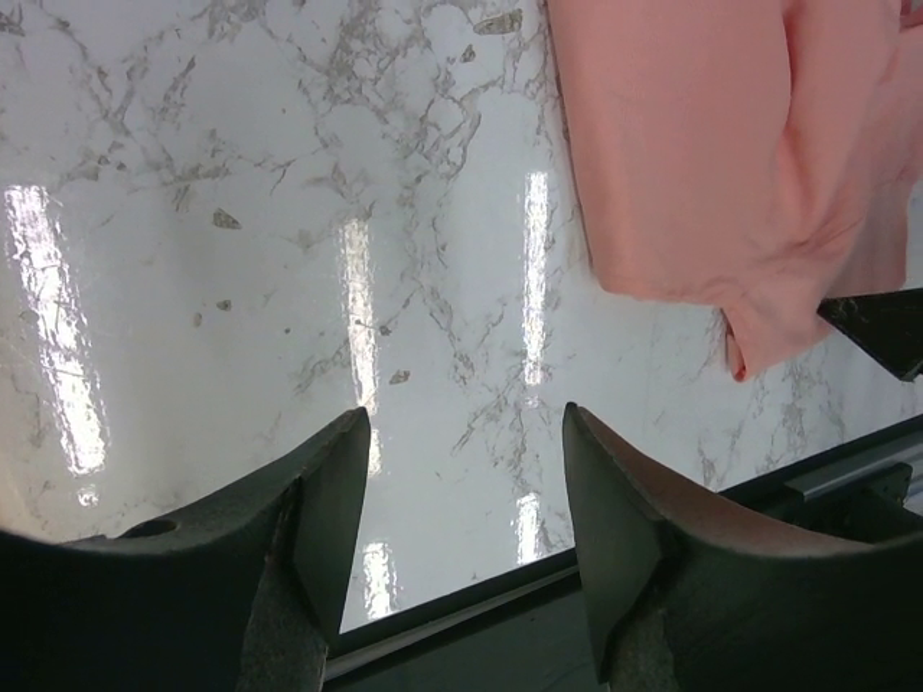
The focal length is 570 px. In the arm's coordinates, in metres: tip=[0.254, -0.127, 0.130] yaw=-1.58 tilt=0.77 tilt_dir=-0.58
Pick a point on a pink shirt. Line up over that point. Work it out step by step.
Pink shirt: pixel (747, 130)
Where the gripper would land: (339, 329)
Error right in the image ≈ 0.243 m
Error up in the image ≈ 0.096 m
Image right, in the arm's axes = (cos(yaw), sin(yaw)) = (cos(-1.58), sin(-1.58)) = (-0.009, -1.000)
Image up, in the arm's axes = (-sin(yaw), cos(yaw)) = (1.000, -0.009)
Move = error right · image right + error up · image up = 0.243 · (-0.009, -1.000) + 0.096 · (1.000, -0.009) = (0.094, -0.244) m
Goal = tip + move = (0.254, -0.127) + (0.094, -0.244) = (0.348, -0.371) m
Distance to move = √(0.094² + (-0.244)²) = 0.261 m
Lined up before the move (within 0.02 m)? 0.261 ≥ 0.02, so no
